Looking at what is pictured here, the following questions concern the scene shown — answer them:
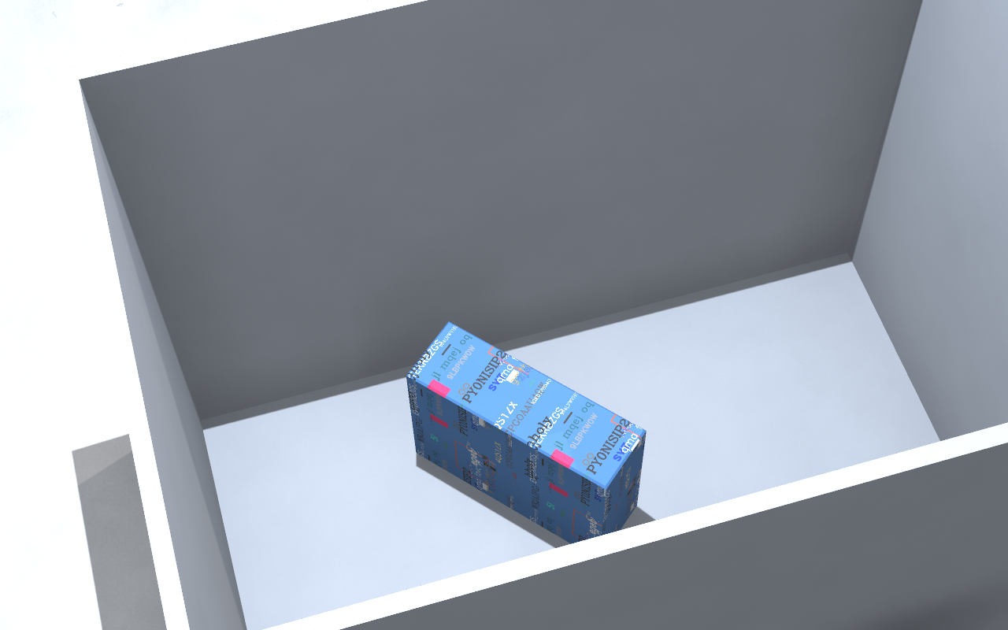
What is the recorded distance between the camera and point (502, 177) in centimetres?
60.3

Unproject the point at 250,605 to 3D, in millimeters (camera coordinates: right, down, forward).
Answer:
(-99, 113, 639)

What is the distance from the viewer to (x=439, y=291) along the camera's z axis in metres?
0.654

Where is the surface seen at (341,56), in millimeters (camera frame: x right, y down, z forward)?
(-52, -83, 524)

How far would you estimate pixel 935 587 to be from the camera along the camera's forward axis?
0.512 meters

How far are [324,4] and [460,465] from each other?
0.273 m

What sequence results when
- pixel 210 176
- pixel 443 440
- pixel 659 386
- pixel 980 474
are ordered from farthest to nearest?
pixel 659 386 > pixel 443 440 > pixel 210 176 > pixel 980 474

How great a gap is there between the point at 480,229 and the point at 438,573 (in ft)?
0.448

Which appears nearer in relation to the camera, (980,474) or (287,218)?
(980,474)

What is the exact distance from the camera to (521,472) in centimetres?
62.4

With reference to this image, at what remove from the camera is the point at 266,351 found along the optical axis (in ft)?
2.145

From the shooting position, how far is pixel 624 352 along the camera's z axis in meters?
0.697

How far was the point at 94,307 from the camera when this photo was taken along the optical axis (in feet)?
2.351

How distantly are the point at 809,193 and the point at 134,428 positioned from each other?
13.24 inches

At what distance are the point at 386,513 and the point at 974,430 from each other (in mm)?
233

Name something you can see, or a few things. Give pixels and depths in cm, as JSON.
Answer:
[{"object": "box", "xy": [524, 437], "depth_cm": 60.3}]

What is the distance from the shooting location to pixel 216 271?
60.0 centimetres

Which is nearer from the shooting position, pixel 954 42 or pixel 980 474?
pixel 980 474
